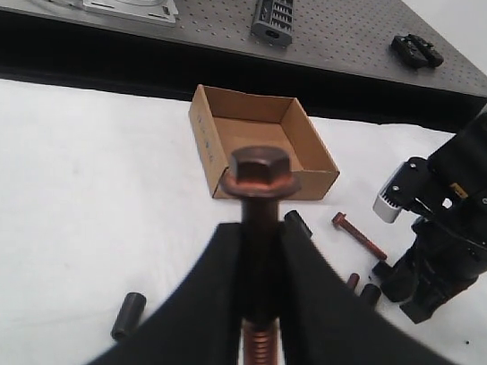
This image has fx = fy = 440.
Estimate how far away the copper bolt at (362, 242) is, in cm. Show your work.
True size ≈ 7.1 cm
Edges: (335, 216), (382, 260)
Apparent size = √((382 − 335)² + (260 − 216)²) = 64 px
Distance = focal length × true size ÷ apparent size = 440 × 7.1 ÷ 64 = 48.8 cm
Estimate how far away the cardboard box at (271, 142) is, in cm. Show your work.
True size ≈ 16.1 cm
Edges: (196, 140), (323, 144)
Apparent size = √((323 − 196)² + (144 − 140)²) = 127 px
Distance = focal length × true size ÷ apparent size = 440 × 16.1 ÷ 127 = 55.8 cm
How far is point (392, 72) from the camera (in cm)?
82.0
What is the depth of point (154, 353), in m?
0.063
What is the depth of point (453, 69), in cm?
96.2
